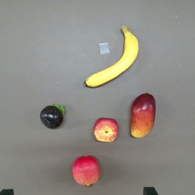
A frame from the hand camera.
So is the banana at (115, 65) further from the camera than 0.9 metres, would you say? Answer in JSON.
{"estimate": false}
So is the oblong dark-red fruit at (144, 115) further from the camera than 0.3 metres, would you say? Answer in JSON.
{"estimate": true}
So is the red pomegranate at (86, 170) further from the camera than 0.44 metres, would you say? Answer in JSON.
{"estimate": true}
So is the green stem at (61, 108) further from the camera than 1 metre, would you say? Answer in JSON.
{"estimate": false}
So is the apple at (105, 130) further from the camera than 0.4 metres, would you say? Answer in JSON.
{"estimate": true}
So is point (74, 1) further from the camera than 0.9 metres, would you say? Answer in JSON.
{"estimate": false}
